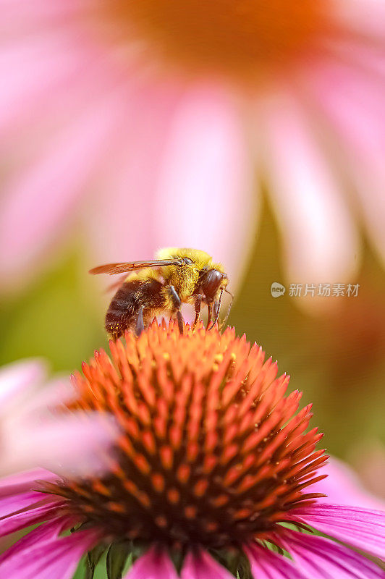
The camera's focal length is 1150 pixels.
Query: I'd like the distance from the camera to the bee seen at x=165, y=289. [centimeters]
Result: 13 cm, roughly.
